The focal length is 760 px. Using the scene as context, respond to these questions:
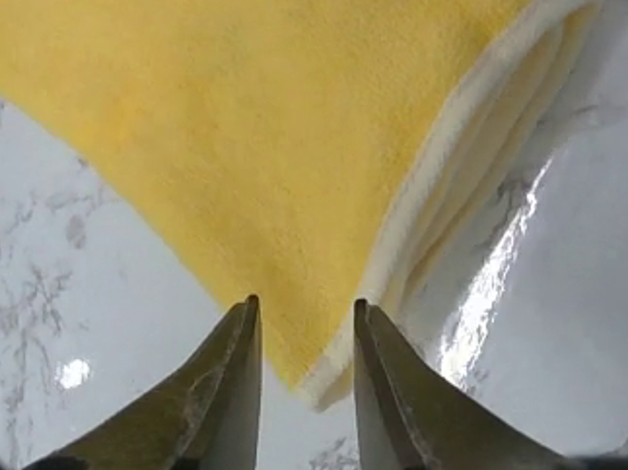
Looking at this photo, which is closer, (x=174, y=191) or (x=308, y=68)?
(x=308, y=68)

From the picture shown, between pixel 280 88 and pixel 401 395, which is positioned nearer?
pixel 401 395

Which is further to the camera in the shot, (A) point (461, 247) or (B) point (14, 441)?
(B) point (14, 441)

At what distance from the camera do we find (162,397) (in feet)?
0.32

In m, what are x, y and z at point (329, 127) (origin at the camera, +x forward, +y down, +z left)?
(0.196, -0.028, -0.004)

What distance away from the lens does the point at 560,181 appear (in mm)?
186

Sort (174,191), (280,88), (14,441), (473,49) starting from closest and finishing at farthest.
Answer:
(473,49), (280,88), (174,191), (14,441)

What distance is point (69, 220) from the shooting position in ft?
1.00

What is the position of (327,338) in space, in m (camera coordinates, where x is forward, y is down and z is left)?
(0.194, 0.026, -0.003)

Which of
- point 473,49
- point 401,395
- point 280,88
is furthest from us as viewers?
point 280,88

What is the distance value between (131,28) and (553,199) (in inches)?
5.68

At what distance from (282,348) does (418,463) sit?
0.13 metres

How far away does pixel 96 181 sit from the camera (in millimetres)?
291

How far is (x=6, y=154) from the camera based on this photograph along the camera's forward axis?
326 millimetres

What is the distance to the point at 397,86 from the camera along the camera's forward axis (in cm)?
17.9

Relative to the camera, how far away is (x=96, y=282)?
0.30 metres

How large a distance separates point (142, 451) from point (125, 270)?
0.699 ft

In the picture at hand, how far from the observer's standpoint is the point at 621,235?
0.18 metres

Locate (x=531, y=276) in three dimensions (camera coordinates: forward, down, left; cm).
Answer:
(19.2, 1.0, -5.5)

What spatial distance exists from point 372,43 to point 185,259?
9.1 cm

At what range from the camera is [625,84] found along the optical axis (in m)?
0.17

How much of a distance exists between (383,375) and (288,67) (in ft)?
0.40

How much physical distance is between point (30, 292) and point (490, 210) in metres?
0.21
